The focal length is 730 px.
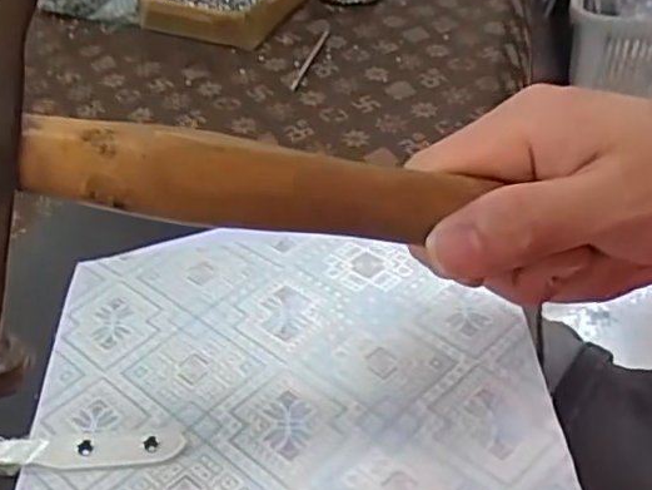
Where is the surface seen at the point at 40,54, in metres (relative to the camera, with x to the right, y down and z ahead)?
(-0.268, -0.179, 0.676)

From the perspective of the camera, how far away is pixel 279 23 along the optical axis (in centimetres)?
67.3

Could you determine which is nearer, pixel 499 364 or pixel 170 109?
pixel 499 364

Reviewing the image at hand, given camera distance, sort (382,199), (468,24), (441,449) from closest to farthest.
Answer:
(382,199) < (441,449) < (468,24)

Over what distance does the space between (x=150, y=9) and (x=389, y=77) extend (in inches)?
9.02

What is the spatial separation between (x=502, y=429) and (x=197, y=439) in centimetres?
15.2

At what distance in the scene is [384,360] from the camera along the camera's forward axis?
0.397m

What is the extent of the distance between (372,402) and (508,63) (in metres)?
0.388

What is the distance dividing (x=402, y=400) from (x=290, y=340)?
0.070 meters

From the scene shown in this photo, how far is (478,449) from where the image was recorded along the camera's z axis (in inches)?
14.29

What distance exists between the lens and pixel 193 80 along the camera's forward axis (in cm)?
62.6

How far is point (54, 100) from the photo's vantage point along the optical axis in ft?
2.075

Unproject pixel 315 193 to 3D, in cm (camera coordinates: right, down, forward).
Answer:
(-0.3, -1.5, 21.1)

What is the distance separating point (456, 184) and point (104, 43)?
538 mm

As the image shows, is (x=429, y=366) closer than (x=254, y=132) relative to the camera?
Yes

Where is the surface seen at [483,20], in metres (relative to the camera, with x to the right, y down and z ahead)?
(0.145, -0.206, 0.680)

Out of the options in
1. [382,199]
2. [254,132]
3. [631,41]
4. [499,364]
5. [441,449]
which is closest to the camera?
[382,199]

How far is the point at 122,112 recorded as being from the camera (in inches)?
24.27

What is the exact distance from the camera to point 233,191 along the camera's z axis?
0.198 metres

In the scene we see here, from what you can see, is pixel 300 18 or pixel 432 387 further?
pixel 300 18

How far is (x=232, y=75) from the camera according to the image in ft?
2.063

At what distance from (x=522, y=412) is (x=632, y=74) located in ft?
4.710

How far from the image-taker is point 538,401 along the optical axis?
382 mm
